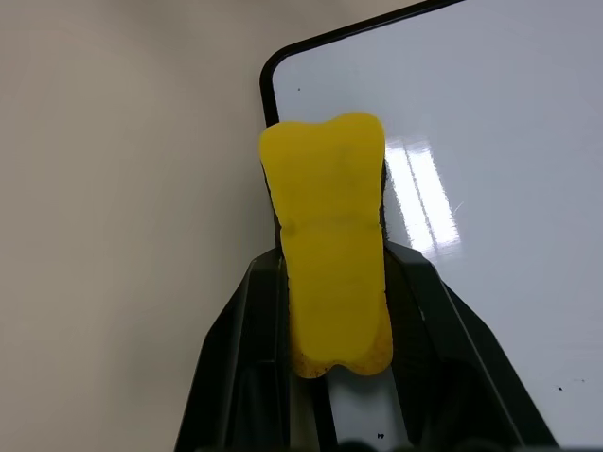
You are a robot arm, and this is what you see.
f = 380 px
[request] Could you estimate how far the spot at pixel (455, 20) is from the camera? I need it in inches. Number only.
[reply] 4.8
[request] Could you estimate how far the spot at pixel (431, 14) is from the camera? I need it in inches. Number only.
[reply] 4.8
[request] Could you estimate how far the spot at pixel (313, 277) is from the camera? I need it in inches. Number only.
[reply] 3.3
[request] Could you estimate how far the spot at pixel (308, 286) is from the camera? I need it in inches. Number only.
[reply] 3.3
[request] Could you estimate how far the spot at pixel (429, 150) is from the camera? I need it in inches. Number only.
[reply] 4.5
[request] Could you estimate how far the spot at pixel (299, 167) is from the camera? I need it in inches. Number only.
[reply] 3.6
